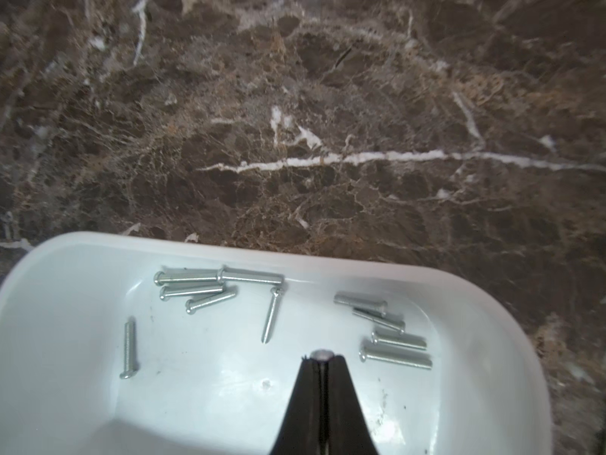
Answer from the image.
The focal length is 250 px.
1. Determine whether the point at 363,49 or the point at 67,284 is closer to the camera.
The point at 67,284.
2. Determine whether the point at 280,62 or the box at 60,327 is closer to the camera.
The box at 60,327.
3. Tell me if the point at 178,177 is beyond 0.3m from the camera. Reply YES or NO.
NO.
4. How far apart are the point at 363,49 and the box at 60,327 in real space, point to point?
0.250m.
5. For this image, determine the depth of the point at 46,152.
0.217m.
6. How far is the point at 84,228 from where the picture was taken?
0.204m.
